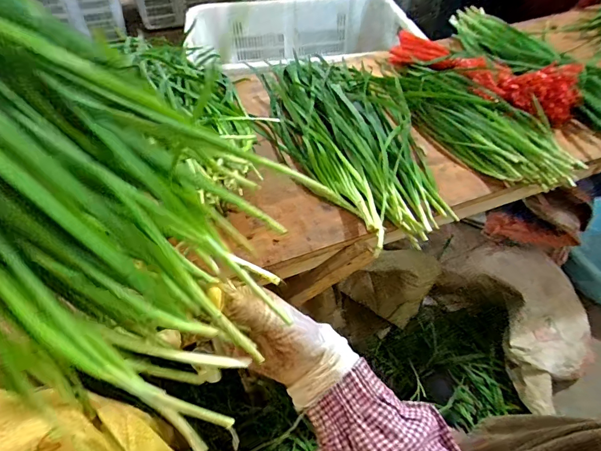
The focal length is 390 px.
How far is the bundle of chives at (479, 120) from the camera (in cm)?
62.8
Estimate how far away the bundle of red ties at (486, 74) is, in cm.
68.2
